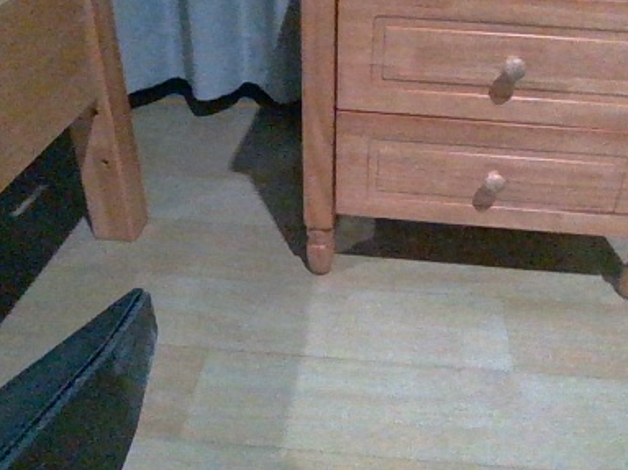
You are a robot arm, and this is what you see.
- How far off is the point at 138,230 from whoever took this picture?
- Roughly 925mm.
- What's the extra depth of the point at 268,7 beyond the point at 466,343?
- Estimated 326mm.
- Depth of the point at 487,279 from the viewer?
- Somewhere near 862mm.
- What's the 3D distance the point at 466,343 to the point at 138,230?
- Roughly 468mm in a straight line.
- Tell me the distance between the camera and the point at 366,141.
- 735mm.
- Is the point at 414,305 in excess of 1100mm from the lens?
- No
